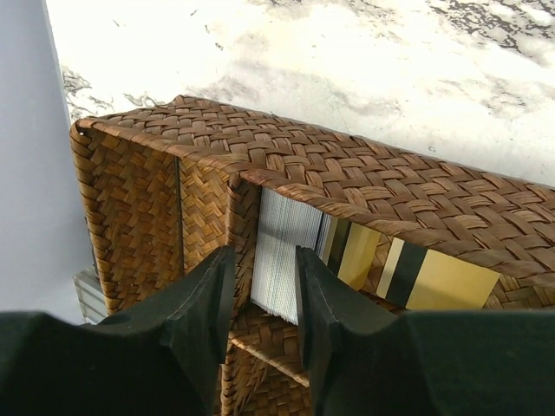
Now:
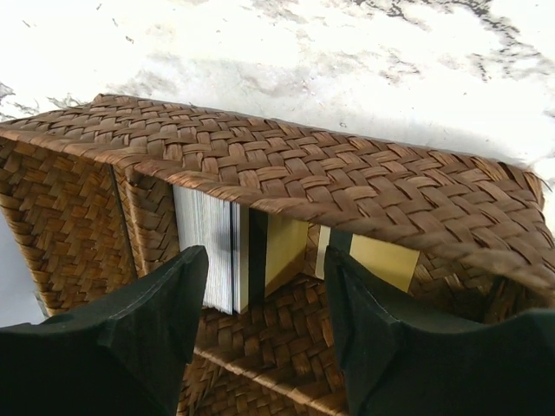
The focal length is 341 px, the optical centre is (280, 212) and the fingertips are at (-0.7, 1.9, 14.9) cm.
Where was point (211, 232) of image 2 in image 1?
[293, 243]
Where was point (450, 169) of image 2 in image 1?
[552, 205]
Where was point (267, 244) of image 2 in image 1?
[342, 260]
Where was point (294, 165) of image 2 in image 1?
[396, 187]
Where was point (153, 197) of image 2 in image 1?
[244, 203]
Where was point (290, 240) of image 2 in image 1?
[355, 258]
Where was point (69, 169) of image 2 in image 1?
[142, 165]
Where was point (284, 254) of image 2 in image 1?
[346, 271]
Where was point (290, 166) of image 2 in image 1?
[391, 188]
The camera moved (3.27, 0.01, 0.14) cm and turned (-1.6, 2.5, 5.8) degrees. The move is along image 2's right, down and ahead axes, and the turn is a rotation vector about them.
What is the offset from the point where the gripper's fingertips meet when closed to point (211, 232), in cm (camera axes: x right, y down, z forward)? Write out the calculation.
Match in image 1: (293, 243)
Lens distortion: small
Without the rotation = (293, 243) rotated by (1.6, -2.5, -5.8) degrees = (281, 233)
Shift in x = 281 - 211 = 70 px
Pixels from centre = 281 - 280 = 1 px
Depth = (focal length * move right - pixels from centre * move ahead) / shift = (341 * 3.27 - 1 * 0.14) / 70 = (1115.07 - 0.14) / 70 = 1114.93 / 70 = 15.9 cm
Right of the camera = (x - centre x) * depth / focal length = (211 - 280) * 15.9 / 341 = -3.2 cm
Down from the camera = (y - centre y) * depth / focal length = (232 - 212) * 15.9 / 341 = 0.9 cm
From the fingertips = (right, down, depth) - fingertips = (-3.2, 0.9, 15.9) - (-0.7, 1.9, 14.9) = (-2.5, -1.0, 1.0) cm
Would the fingertips close on that exact spot? maybe
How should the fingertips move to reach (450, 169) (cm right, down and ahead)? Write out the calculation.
Match in image 1: (552, 205)
Lens distortion: small
Without the rotation = (552, 205) rotated by (1.6, -2.5, -5.8) degrees = (527, 170)
Shift in x = 527 - 450 = 77 px
Pixels from centre = 527 - 280 = 247 px
Depth = (focal length * move right - pixels from centre * move ahead) / shift = (341 * 3.27 - 247 * 0.14) / 77 = (1115.07 - 34.58) / 77 = 1080.49 / 77 = 14.0 cm
Right of the camera = (x - centre x) * depth / focal length = (450 - 280) * 14.0 / 341 = 7.0 cm
Down from the camera = (y - centre y) * depth / focal length = (169 - 212) * 14.0 / 341 = -1.8 cm
From the fingertips = (right, down, depth) - fingertips = (7.0, -1.8, 14.0) - (-0.7, 1.9, 14.9) = (7.7, -3.7, -0.9) cm
Would the fingertips close on that exact spot? no
